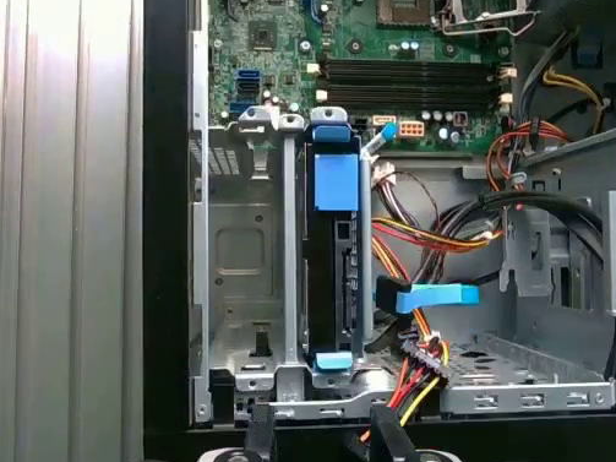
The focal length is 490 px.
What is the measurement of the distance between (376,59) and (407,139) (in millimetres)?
66

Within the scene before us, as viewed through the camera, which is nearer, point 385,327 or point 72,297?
point 385,327

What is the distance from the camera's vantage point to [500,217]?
34.6 centimetres

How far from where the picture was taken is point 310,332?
8.86 inches

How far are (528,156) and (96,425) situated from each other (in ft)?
1.260

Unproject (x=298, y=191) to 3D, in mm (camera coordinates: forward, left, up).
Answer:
(230, 5, 18)

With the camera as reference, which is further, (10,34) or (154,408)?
(10,34)

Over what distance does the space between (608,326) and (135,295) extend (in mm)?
318

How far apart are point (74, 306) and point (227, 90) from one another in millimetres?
202

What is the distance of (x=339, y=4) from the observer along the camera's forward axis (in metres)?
0.373

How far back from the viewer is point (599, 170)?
29.0 cm

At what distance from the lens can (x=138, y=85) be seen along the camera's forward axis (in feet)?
1.231

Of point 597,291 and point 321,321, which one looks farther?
point 597,291

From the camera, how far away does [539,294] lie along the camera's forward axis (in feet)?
1.100

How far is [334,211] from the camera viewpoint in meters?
0.229

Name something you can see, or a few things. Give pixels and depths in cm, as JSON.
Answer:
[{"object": "disk", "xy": [328, 257], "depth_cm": 22.9}]

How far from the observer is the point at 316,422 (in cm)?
20.9

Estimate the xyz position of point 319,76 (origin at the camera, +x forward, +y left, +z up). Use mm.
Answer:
(356, -8, 113)
